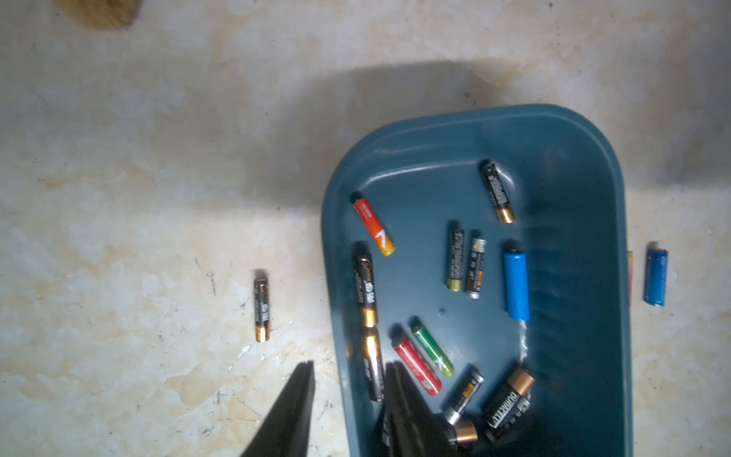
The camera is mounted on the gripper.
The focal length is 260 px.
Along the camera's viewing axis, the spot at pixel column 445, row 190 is 19.5 cm out.
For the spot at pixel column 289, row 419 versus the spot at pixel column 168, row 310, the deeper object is the spot at pixel column 168, row 310.
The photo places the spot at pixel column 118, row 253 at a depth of 18.4 cm.
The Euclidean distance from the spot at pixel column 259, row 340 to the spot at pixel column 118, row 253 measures 11.7 cm.
